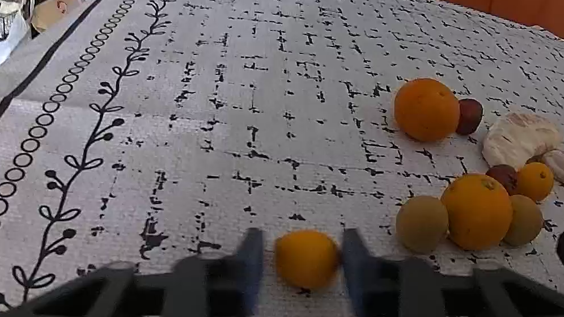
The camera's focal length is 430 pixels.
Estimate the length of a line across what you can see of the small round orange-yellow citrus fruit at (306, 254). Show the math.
True size ≈ 2.5 cm
Endpoints: (306, 229), (306, 291)
Apparent size = 291 - 229 = 62 px
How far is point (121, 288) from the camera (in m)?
0.080
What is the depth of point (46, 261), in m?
0.142
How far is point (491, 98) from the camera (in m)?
0.341
